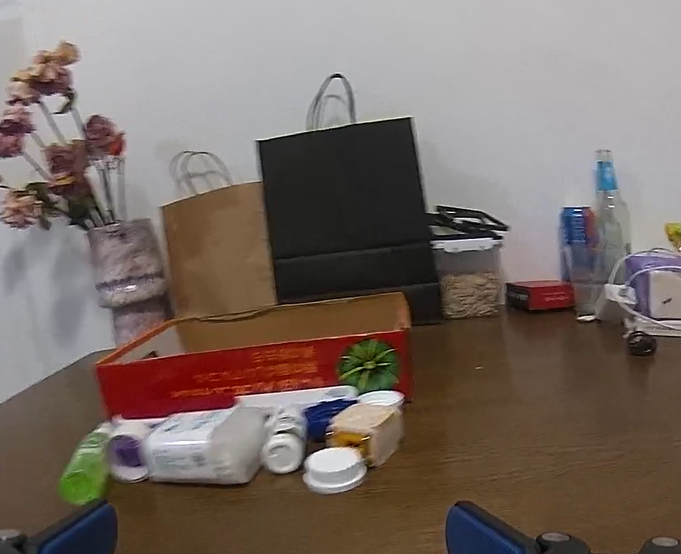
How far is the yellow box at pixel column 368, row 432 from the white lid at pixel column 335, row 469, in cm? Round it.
4 cm

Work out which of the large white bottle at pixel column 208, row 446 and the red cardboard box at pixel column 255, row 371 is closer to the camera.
The large white bottle

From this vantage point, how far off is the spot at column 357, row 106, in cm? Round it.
87 cm

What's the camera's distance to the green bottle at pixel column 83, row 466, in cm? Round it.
33 cm

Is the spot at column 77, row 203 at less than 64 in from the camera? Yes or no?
Yes

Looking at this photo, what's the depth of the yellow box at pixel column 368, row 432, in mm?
344 mm

